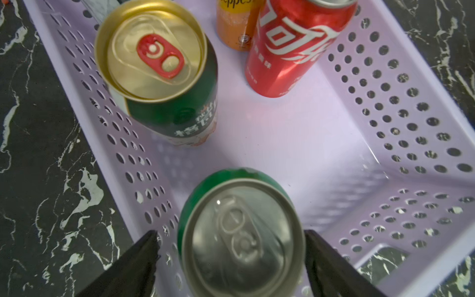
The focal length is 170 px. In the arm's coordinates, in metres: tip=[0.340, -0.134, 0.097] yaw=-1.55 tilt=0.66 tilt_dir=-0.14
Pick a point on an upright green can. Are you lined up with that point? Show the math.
Upright green can: pixel (239, 239)
Where the gripper would land, going straight down: (232, 238)
Gap right in the picture ≈ 0.001 m
Gap up in the picture ≈ 0.006 m
Picture right, in the arm's axes = (cos(yaw), sin(yaw)) = (cos(-1.55), sin(-1.55)) = (0.021, -1.000)
Picture up, in the arm's axes = (-sin(yaw), cos(yaw)) = (1.000, 0.021)
Move = gap right · picture right + gap up · picture up = 0.001 · (0.021, -1.000) + 0.006 · (1.000, 0.021) = (0.006, -0.001) m
Target = tip + move = (0.340, -0.134) + (0.006, -0.001) = (0.346, -0.135) m
Length of the move = √(0.006² + (-0.001)²) = 0.006 m
Lined up (within 0.02 m)? 0.006 < 0.02, so yes
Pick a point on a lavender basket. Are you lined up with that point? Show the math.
Lavender basket: pixel (385, 115)
Where the gripper would land, going straight down: (232, 238)
Gap right in the picture ≈ 0.175 m
Gap up in the picture ≈ 0.093 m
Picture right, in the arm's axes = (cos(yaw), sin(yaw)) = (cos(-1.55), sin(-1.55)) = (0.021, -1.000)
Picture up, in the arm's axes = (-sin(yaw), cos(yaw)) = (1.000, 0.021)
Move = gap right · picture right + gap up · picture up = 0.175 · (0.021, -1.000) + 0.093 · (1.000, 0.021) = (0.097, -0.173) m
Target = tip + move = (0.340, -0.134) + (0.097, -0.173) = (0.437, -0.307) m
Length of the move = √(0.097² + (-0.173)²) = 0.198 m
Lined up (within 0.02 m)? 0.198 ≥ 0.02, so no
